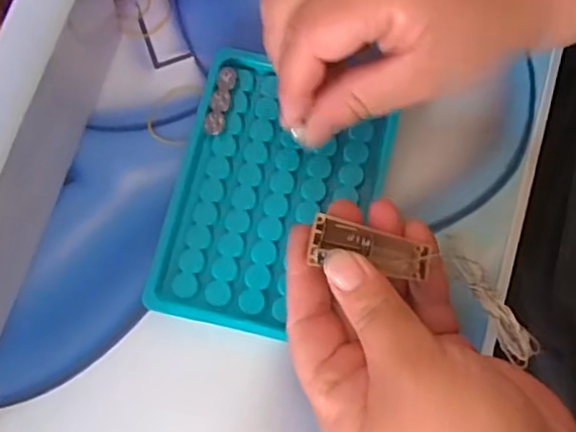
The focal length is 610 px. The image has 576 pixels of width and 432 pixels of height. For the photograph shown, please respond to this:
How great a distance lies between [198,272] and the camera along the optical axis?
0.28 metres

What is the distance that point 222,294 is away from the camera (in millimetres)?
275

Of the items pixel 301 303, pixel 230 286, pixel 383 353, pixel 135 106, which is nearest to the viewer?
pixel 383 353

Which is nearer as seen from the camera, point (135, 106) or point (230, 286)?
point (230, 286)

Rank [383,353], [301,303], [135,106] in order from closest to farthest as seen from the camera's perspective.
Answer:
[383,353]
[301,303]
[135,106]

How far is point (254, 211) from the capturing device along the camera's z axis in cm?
28.5

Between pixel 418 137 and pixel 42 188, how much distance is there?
18.0 centimetres

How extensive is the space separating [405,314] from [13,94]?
0.15 m

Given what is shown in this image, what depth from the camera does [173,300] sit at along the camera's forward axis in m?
0.27

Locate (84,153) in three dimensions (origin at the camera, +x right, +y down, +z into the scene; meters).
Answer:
(-0.100, -0.030, 0.298)

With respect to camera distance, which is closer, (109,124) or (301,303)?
(301,303)

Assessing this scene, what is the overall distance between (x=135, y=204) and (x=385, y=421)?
0.16 meters

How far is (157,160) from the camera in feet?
0.98

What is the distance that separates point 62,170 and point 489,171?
206mm

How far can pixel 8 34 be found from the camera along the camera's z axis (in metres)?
0.19

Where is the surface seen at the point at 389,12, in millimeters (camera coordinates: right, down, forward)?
(36, -72, 216)

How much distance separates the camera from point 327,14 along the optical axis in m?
0.22

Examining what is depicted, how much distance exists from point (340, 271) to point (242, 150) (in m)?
0.09

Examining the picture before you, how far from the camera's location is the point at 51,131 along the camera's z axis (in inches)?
11.53

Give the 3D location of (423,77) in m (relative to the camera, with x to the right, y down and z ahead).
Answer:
(0.052, -0.054, 0.234)

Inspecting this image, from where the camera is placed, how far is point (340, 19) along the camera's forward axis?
21.7 centimetres

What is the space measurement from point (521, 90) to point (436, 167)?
5.3 centimetres
